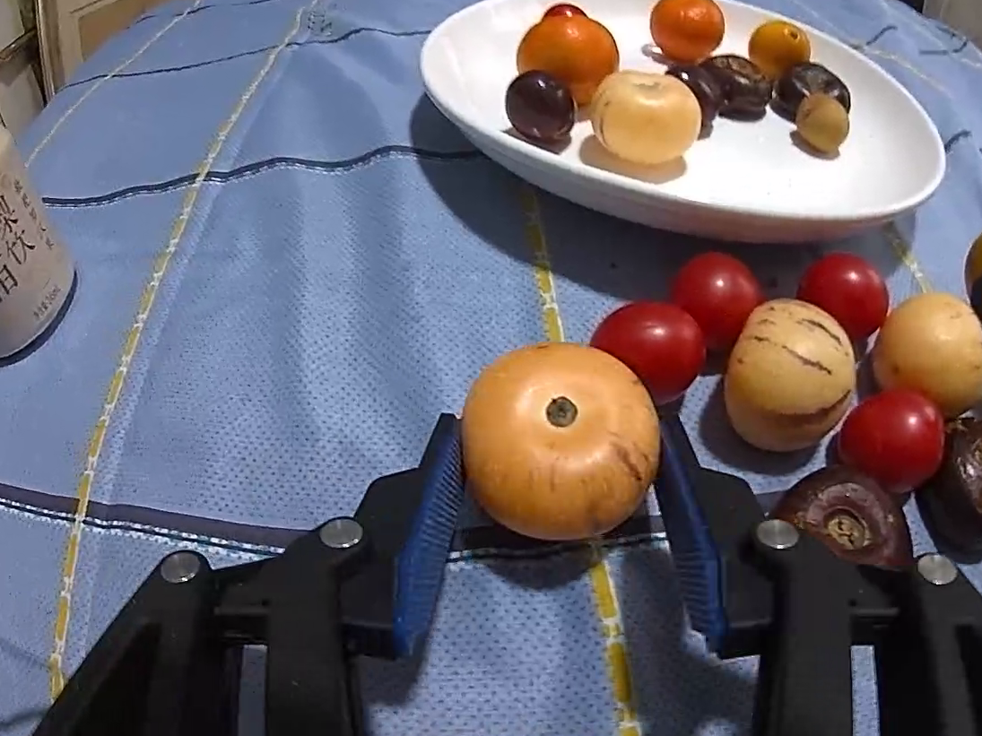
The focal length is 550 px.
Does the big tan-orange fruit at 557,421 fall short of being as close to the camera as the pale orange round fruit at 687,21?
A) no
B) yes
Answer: A) no
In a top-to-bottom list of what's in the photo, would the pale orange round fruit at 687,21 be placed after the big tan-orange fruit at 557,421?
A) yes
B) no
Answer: B) no
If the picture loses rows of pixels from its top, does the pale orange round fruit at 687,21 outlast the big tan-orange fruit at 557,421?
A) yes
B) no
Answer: B) no
